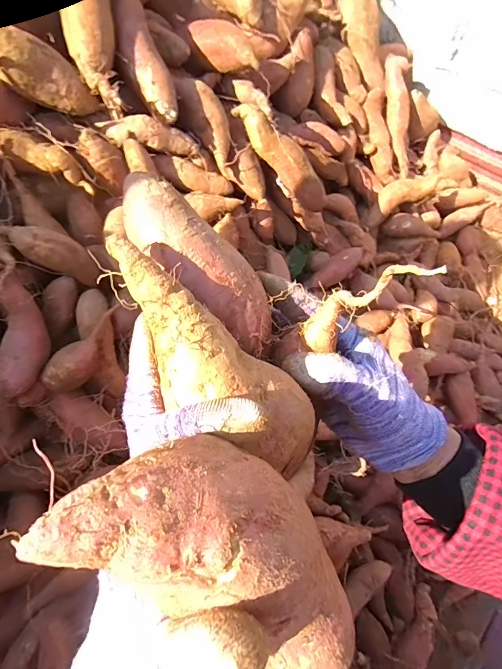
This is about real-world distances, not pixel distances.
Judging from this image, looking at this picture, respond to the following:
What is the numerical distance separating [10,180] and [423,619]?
2.380 feet

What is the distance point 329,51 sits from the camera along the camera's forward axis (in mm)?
667

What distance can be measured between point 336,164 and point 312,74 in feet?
0.496

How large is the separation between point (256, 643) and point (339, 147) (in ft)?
2.357

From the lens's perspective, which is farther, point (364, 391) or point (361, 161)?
point (361, 161)

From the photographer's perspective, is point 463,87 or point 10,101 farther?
point 463,87

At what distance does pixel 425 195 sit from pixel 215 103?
1.427ft

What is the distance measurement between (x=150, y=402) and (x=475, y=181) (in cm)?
96.5

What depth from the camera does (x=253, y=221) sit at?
1.808 ft

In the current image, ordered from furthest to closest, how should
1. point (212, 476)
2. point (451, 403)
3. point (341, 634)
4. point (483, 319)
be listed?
point (483, 319)
point (451, 403)
point (341, 634)
point (212, 476)

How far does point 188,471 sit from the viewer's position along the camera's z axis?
0.106 meters

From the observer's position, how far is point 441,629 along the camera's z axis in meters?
0.459

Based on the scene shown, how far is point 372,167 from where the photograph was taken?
734 millimetres

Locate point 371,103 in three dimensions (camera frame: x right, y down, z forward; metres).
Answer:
(0.231, -0.442, 0.697)

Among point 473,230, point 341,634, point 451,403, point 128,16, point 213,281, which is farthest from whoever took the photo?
point 473,230

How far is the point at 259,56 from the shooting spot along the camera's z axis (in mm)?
605

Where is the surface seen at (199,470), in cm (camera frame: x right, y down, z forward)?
(-1.5, 4.0, 10.7)

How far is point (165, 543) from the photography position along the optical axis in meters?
0.093

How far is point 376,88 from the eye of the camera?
2.253ft

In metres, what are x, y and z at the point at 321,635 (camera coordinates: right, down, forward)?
(0.024, 0.102, 0.123)

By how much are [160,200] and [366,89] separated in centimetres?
71.4

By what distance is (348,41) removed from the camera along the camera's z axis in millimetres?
674

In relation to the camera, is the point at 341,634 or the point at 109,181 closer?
the point at 341,634
